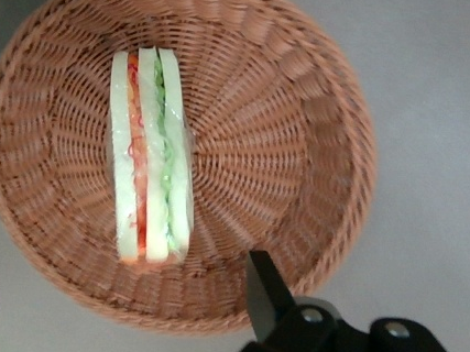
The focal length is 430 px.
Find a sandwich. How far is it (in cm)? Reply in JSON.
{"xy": [148, 171], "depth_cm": 27.5}
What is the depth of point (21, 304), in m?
0.436
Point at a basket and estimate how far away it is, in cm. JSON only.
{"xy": [287, 67], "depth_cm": 32.5}
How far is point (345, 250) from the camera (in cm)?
31.4
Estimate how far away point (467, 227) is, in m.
0.352
